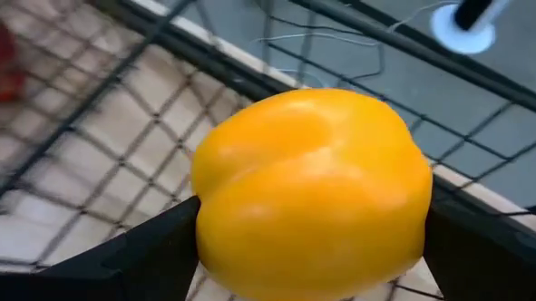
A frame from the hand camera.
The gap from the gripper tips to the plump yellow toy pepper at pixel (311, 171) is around 3 centimeters.
